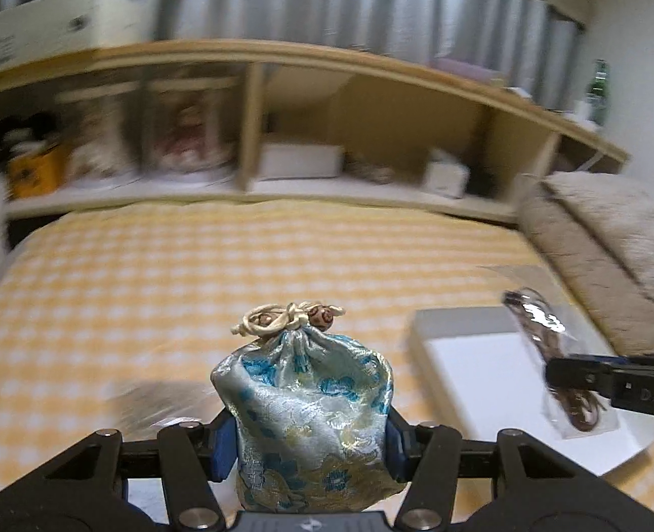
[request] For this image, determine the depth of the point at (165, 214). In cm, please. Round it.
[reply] 62cm
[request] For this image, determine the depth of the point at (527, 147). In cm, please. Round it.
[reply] 85cm
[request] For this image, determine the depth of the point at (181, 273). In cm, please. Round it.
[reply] 49cm
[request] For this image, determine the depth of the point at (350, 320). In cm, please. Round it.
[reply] 48cm
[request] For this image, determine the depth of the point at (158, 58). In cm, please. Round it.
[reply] 52cm
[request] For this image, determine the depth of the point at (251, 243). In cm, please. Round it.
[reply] 59cm
